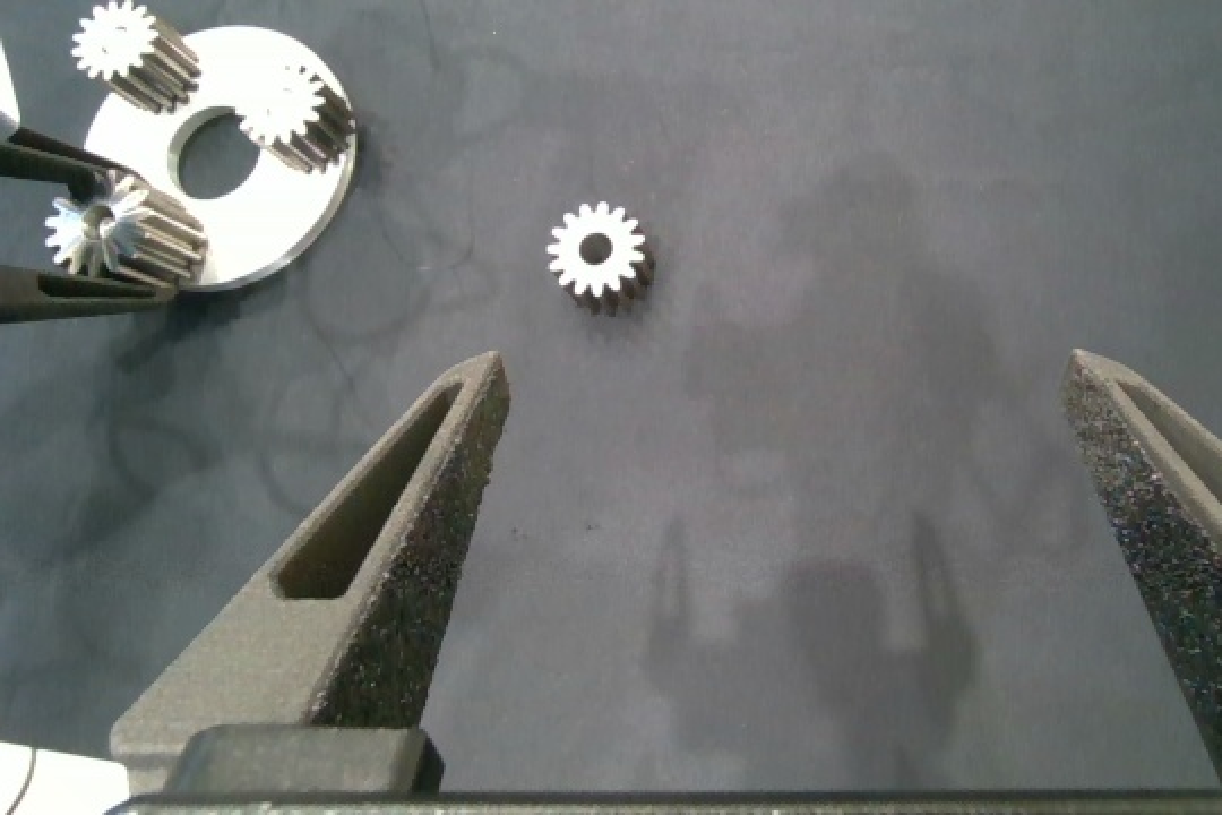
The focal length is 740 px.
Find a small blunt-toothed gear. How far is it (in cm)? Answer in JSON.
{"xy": [295, 114], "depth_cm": 32.4}
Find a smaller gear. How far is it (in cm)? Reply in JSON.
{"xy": [603, 263], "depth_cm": 30.9}
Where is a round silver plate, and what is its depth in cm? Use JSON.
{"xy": [270, 216], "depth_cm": 34.4}
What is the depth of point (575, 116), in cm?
35.1
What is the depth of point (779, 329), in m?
0.322
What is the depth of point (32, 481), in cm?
34.3
